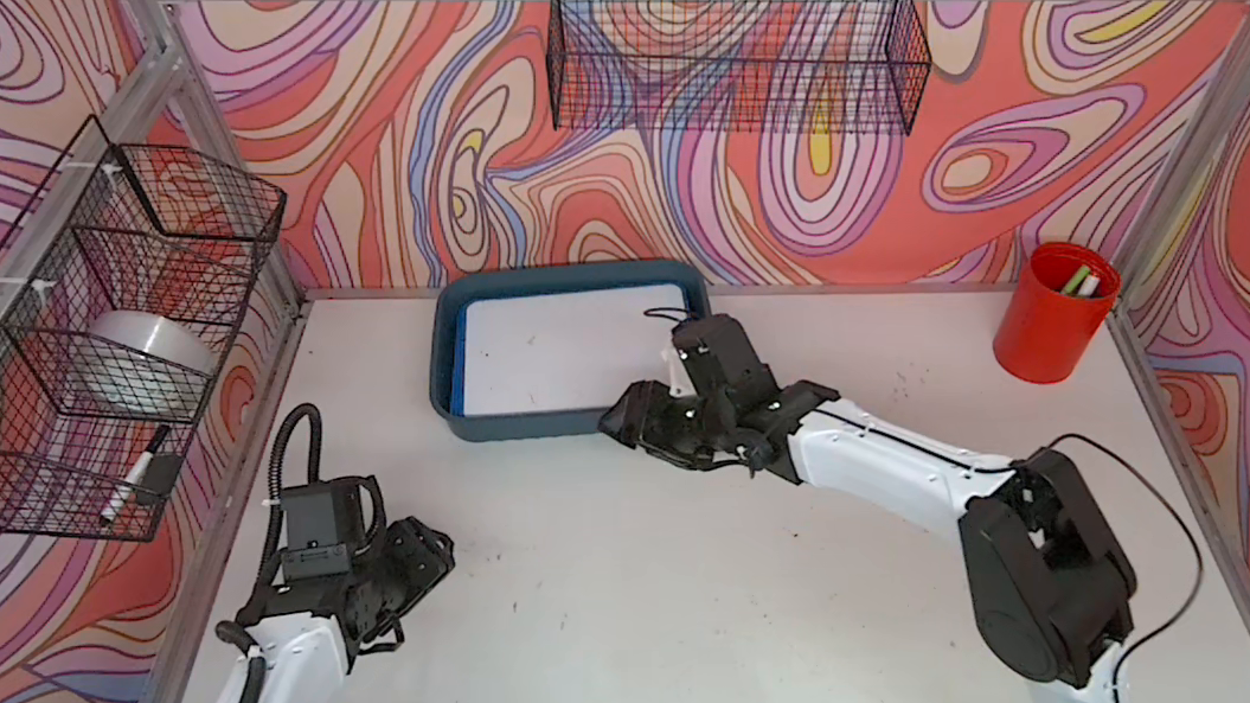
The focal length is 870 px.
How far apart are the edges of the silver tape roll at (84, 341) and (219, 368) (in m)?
0.099
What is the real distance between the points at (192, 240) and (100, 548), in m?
0.360
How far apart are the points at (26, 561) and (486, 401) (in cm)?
46.9
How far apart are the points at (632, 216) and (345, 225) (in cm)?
38.6
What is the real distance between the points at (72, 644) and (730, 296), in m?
0.862
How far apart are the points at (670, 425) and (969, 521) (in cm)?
35.1
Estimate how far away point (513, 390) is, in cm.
106.7
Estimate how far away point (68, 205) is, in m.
0.770
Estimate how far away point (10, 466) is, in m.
0.696
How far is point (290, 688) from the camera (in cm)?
52.8
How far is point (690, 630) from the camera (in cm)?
91.2
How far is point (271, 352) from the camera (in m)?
1.220
